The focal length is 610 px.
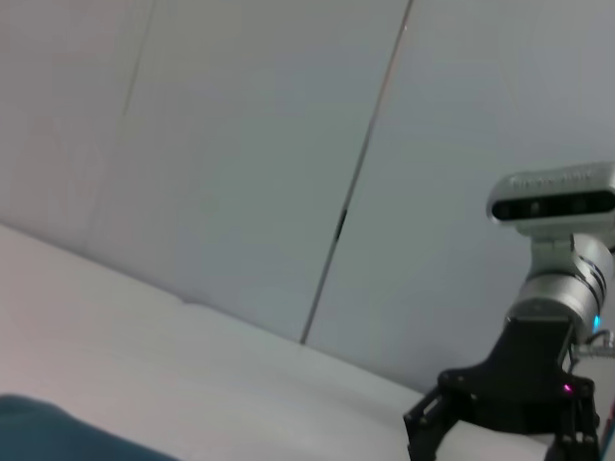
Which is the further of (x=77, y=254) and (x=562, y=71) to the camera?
(x=77, y=254)

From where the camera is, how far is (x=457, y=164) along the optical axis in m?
0.797

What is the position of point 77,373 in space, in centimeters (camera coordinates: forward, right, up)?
(54.8, -20.7, -12.9)

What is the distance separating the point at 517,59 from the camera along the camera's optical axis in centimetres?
77.2

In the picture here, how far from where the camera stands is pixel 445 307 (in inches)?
31.80

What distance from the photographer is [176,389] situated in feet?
1.923

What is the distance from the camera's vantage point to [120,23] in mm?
958

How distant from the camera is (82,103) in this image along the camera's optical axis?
97.8cm

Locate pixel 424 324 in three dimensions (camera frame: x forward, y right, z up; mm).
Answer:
(816, 156, -126)

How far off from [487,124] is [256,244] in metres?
0.356

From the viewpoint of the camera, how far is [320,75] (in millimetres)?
852

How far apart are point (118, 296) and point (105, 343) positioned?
182 mm

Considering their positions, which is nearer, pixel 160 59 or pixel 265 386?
pixel 265 386

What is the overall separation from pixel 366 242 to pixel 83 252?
1.521 ft

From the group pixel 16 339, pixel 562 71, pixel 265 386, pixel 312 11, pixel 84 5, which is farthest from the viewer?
pixel 84 5

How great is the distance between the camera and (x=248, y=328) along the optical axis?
0.860 meters

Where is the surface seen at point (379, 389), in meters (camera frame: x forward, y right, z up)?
(0.770, 0.091, -0.202)

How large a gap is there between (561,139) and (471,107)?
0.381ft

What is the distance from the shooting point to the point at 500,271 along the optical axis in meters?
0.787

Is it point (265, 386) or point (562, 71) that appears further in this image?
point (562, 71)

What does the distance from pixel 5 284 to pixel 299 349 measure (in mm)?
379

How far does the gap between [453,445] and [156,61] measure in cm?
68.6

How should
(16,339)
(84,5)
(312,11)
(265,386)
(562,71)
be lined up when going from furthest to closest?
1. (84,5)
2. (312,11)
3. (562,71)
4. (265,386)
5. (16,339)
